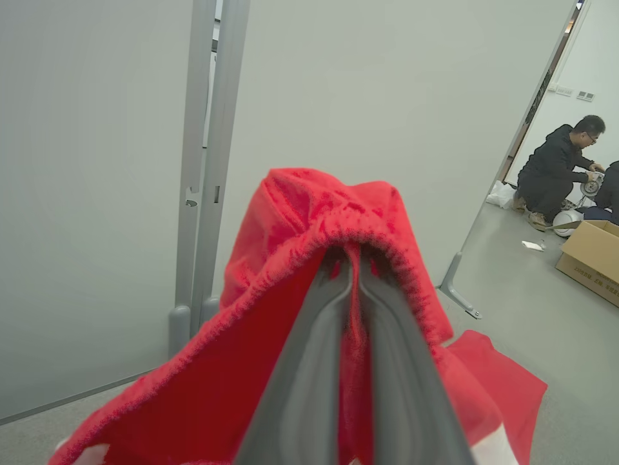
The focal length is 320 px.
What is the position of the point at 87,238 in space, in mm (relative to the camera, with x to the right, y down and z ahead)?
(-346, 9, 519)

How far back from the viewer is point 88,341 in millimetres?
602

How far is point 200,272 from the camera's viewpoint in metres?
0.668

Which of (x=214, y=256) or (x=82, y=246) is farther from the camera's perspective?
(x=214, y=256)

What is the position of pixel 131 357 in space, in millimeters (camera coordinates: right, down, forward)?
(-359, 253, 671)

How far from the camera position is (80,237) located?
512 mm

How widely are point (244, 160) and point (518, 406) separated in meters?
0.637

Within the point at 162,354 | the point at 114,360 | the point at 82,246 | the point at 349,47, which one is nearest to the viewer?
the point at 82,246

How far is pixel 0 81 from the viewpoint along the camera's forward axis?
0.382 m

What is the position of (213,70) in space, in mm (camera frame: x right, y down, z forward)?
(-151, -257, 502)

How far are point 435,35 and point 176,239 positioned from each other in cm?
64.1

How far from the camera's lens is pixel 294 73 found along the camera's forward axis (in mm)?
567

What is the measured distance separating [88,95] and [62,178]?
0.121 metres

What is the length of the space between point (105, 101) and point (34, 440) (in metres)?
0.403

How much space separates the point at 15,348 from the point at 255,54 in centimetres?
61.9

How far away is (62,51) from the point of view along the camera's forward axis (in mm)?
400

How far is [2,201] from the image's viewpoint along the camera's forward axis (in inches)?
17.24

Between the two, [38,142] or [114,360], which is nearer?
[38,142]

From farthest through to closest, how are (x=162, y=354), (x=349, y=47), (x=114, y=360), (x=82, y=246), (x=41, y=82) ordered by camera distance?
(x=162, y=354) → (x=114, y=360) → (x=349, y=47) → (x=82, y=246) → (x=41, y=82)

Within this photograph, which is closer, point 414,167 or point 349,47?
point 349,47

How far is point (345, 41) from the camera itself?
587 millimetres

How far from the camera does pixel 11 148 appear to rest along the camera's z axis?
16.41 inches

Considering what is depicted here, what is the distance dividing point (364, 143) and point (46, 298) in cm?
66.9
